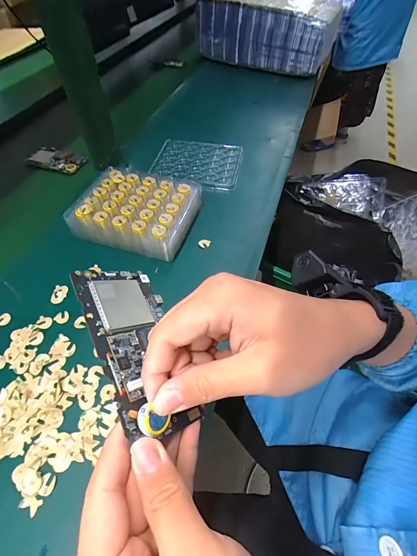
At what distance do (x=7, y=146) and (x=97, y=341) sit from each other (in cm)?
71.8

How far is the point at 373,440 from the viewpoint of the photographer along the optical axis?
0.337 metres

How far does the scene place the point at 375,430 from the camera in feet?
1.127

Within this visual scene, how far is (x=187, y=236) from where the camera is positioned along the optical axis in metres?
0.458

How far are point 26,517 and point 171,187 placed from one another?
0.426m

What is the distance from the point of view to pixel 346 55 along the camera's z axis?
1.431 m

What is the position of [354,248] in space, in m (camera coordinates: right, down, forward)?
(0.268, -0.054, 0.529)

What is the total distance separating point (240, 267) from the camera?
1.420ft

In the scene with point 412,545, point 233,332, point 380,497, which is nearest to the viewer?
point 233,332

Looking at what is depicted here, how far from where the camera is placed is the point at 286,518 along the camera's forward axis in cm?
40.2

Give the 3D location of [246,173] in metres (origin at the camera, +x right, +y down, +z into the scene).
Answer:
(0.074, -0.204, 0.563)

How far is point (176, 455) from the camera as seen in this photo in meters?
0.186

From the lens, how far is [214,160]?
1.896 ft

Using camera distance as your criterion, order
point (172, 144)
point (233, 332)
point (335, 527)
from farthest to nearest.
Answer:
1. point (172, 144)
2. point (335, 527)
3. point (233, 332)

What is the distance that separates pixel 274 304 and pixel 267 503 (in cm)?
41.4

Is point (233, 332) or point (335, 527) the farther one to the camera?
point (335, 527)

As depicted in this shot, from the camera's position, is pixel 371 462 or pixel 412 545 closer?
pixel 412 545

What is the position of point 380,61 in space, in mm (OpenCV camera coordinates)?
(882, -1106, 1473)

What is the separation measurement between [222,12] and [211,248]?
630 mm

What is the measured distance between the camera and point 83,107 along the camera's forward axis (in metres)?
0.436

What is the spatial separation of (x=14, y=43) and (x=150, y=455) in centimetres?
124.0

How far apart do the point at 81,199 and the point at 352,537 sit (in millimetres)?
509

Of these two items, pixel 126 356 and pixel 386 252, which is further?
pixel 386 252
